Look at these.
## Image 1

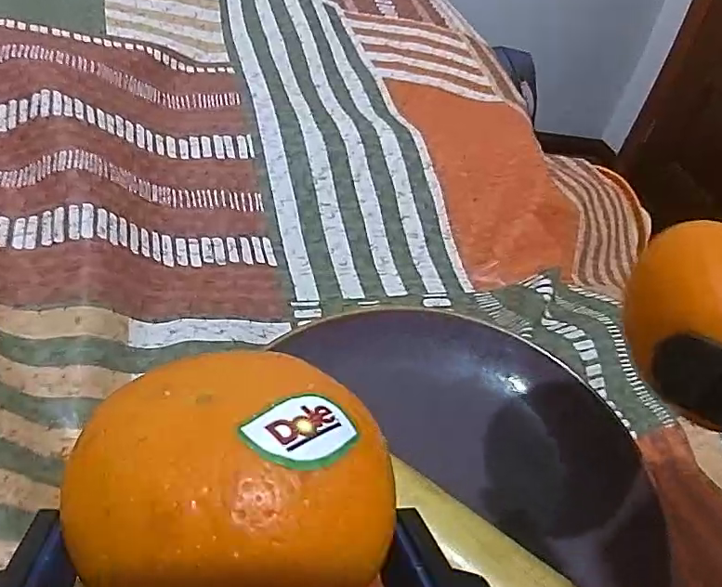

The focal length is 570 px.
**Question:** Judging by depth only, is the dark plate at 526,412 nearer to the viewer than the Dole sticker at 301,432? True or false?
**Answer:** false

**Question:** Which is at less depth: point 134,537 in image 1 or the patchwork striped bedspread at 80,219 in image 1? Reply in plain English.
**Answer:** Point 134,537 in image 1 sits closer.

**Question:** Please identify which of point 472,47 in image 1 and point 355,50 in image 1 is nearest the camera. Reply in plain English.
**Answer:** Pretty sure it's point 355,50 in image 1.

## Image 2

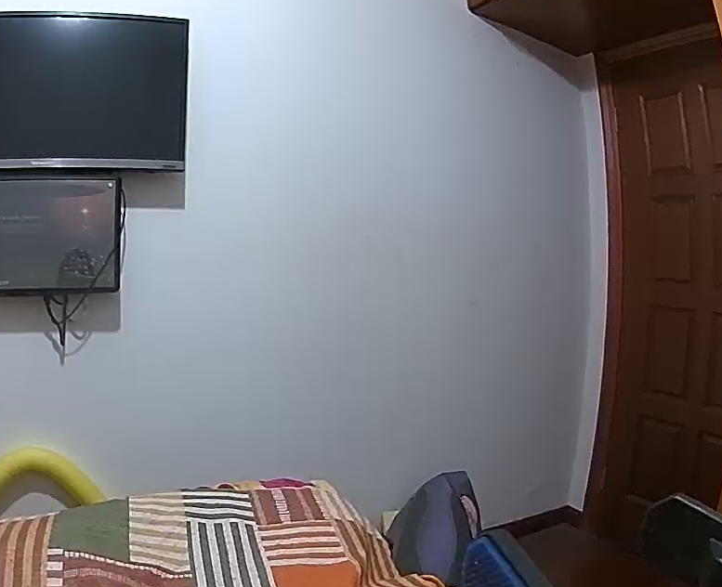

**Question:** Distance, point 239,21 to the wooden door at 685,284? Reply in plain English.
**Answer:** Roughly 69.6 in.

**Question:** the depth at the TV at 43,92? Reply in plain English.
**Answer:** The depth is 46.9 in.

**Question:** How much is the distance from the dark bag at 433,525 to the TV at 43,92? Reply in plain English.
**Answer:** About 63.3 in apart.

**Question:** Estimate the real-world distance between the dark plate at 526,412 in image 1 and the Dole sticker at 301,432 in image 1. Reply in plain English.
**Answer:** Estimated: 6.5 in.

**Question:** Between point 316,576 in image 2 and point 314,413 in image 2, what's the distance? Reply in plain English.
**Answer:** Close to 38.0 in.

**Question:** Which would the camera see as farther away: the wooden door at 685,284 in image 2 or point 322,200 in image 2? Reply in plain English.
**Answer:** The more distant is the wooden door at 685,284 in image 2.

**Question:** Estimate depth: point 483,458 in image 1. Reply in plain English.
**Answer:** It's about 8.3 in away.

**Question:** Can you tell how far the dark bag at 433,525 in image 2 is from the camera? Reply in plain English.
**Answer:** I'd say 63.1 in.

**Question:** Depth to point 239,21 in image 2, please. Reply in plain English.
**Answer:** 60.0 in.

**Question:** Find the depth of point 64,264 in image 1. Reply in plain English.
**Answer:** Point 64,264 in image 1 sits about 8.0 in away.

